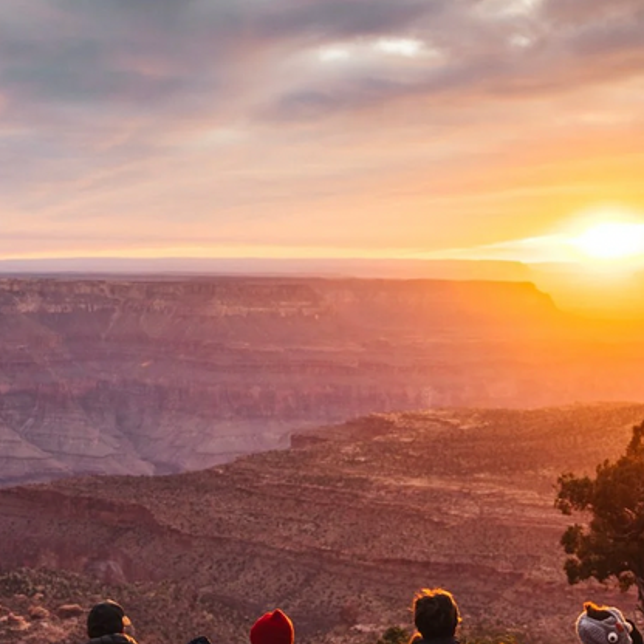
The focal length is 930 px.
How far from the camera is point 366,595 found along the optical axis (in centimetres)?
3577

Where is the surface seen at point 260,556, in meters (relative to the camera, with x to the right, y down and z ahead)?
(-2.71, 10.31, 40.67)

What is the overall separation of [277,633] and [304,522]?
3579cm

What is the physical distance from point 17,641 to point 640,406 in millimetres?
36867

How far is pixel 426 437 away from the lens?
58.6 metres

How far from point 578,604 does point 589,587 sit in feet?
5.56

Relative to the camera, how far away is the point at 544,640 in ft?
95.5

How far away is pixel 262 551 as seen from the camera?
134 ft

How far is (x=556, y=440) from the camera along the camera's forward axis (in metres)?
50.8

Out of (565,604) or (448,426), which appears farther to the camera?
(448,426)

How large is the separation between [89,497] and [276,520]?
425 inches

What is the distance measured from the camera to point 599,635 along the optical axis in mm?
7970

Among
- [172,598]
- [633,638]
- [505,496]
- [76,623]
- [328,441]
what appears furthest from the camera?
[328,441]

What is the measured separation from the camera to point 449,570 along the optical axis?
1449 inches

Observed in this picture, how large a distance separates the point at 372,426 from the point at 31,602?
41.3 meters

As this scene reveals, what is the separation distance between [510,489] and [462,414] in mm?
23815

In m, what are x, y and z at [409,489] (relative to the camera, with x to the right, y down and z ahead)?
(4.16, 8.17, 45.65)

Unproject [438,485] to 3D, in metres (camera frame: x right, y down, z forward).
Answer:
(5.69, 8.10, 46.68)

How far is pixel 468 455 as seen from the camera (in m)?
51.8

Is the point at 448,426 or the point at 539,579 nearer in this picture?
the point at 539,579

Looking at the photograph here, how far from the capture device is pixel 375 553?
127 feet

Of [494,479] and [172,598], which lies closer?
[172,598]

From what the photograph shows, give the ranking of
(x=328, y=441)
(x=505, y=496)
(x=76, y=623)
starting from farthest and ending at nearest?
(x=328, y=441)
(x=505, y=496)
(x=76, y=623)
